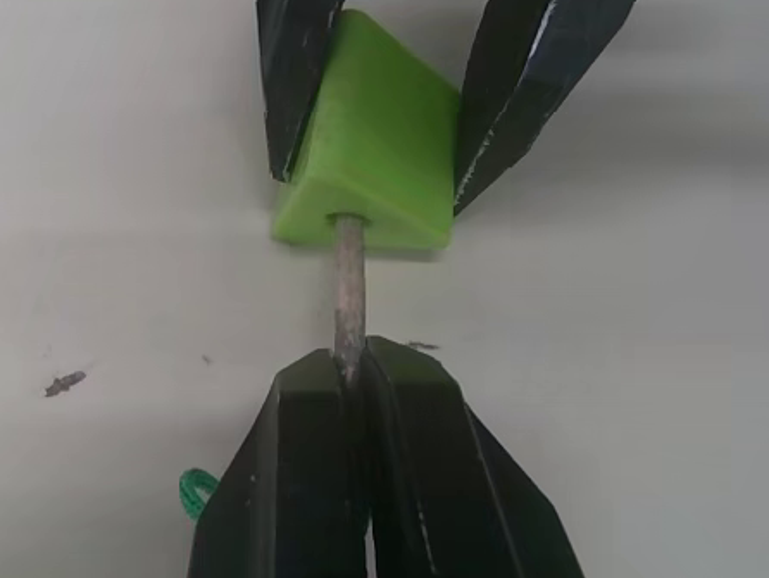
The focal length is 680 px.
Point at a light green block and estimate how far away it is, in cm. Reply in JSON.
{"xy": [376, 159], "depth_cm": 10.6}
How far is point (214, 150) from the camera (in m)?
0.133
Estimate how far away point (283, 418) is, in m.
0.073
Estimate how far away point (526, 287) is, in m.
0.119
